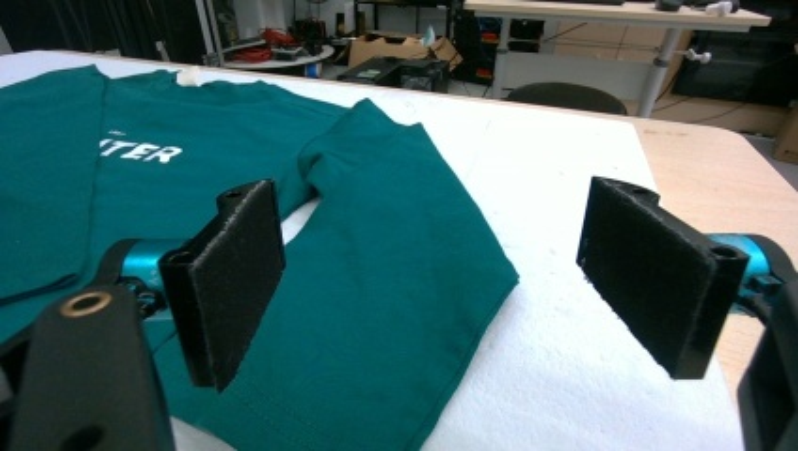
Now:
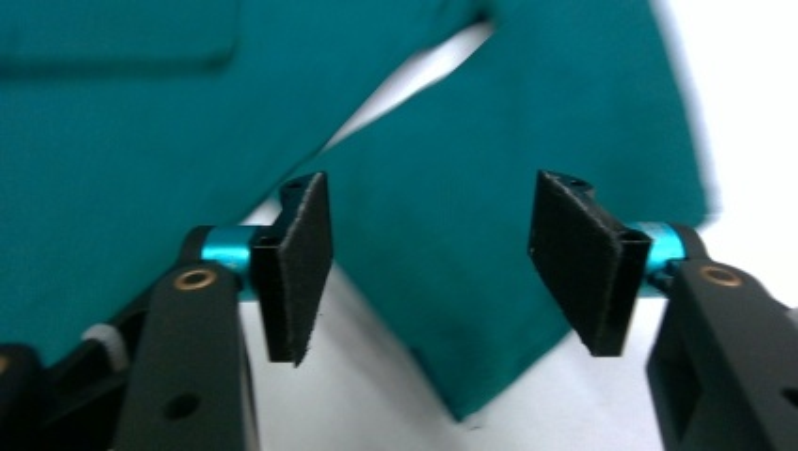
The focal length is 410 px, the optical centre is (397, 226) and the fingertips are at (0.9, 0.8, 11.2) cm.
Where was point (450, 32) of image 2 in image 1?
[288, 209]
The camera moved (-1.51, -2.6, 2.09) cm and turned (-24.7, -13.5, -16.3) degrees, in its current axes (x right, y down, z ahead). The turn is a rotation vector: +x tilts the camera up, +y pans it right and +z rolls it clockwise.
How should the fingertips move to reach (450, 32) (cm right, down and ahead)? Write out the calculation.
Match in image 1: (288, 209)
Lens distortion: small
With the camera's turn undone = (288, 209) rotated by (24.7, 13.5, 16.3) degrees = (417, 2)
Disparity in x = 417 − 450 = -33 px
Pixels from centre = 417 − 397 = 20 px
Depth = (focal length × move right − pixels from centre × move ahead) / disparity = (410 × (-1.51) − 20 × 2.09) / (-33) = (-619.1 − 41.8) / (-33) = -660.9 / (-33) = 20.0 cm
Right of the camera = (x − centre x) × depth / focal length = (450 − 397) × 20.0 / 410 = 2.6 cm
Down from the camera = (y − centre y) × depth / focal length = (32 − 226) × 20.0 / 410 = -9.5 cm
From the fingertips = (right, down, depth) − fingertips = (2.6, -9.5, 20.0) − (0.9, 0.8, 11.2) = (1.7, -10.3, 8.8) cm
Would the fingertips close on that exact spot? no
